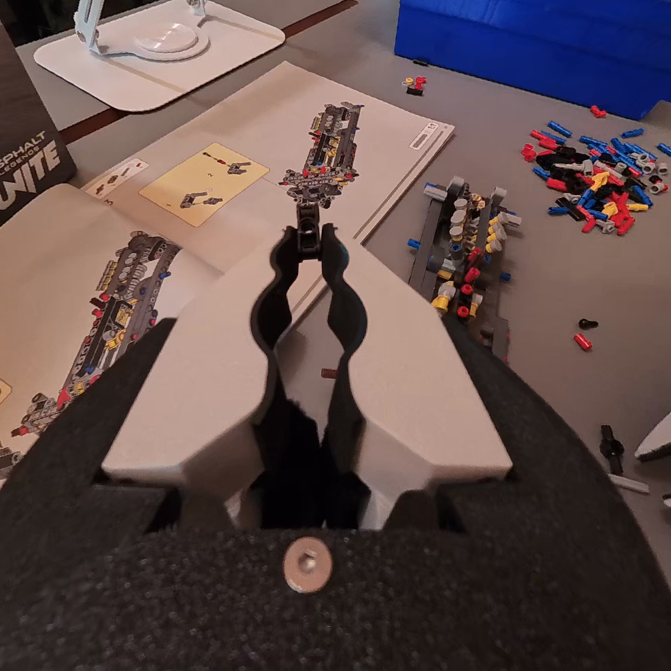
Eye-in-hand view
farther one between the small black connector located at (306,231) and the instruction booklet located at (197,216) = instruction booklet
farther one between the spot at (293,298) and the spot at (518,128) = spot at (518,128)
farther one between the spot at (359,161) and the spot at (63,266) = spot at (359,161)
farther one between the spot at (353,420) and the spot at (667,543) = spot at (667,543)
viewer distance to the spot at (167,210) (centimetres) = 27.0
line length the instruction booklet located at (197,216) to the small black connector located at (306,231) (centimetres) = 16.6
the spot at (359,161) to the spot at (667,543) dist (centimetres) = 29.7
